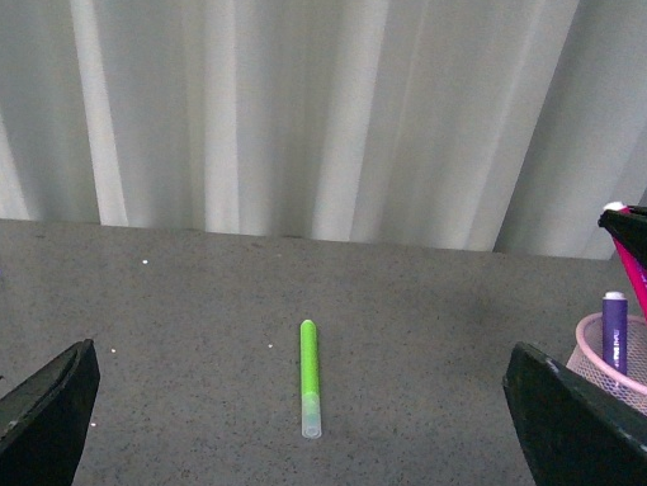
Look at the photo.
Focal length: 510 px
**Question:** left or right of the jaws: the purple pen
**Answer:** Right

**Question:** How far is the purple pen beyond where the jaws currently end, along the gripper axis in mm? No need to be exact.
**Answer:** Roughly 235 millimeters

